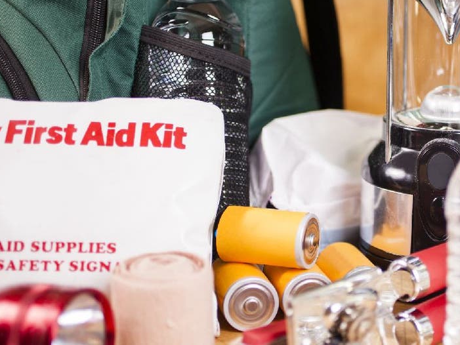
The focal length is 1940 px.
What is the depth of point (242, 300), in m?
1.301
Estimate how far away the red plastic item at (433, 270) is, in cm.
127.6
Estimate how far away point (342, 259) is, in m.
1.347
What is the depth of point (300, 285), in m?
1.307
